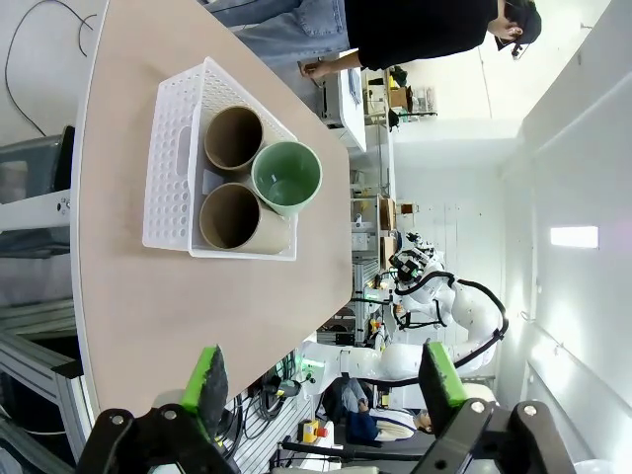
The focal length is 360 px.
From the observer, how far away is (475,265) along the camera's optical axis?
4.883 meters

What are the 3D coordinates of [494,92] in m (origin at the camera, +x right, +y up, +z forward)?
(2.534, 2.125, 4.331)

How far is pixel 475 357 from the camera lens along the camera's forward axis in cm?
110.0

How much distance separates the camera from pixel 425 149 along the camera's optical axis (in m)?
4.583

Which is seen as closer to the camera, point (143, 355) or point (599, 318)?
point (143, 355)

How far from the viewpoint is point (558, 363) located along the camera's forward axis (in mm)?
2562

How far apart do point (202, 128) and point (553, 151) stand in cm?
362.5

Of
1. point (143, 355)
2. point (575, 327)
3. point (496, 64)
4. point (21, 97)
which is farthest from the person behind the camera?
point (496, 64)

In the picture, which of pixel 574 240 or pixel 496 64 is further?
pixel 496 64

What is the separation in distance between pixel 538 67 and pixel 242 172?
5332 millimetres

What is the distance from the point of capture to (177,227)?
1.140 ft

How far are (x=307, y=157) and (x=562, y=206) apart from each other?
3.302 meters

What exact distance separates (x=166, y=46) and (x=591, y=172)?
9.716ft

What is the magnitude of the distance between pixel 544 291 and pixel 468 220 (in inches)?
73.59

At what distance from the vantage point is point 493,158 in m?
4.502

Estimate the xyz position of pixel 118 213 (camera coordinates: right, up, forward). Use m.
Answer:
(-0.198, 0.029, 0.324)

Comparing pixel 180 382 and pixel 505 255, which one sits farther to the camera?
pixel 505 255

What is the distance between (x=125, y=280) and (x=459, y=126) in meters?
4.639

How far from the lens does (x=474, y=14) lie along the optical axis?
888mm

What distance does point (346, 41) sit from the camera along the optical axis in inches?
46.08

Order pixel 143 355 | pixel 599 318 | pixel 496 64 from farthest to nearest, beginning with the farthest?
pixel 496 64 > pixel 599 318 > pixel 143 355

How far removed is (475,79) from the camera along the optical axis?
4.455 m

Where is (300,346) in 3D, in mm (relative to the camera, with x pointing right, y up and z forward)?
(-52, -363, 1215)
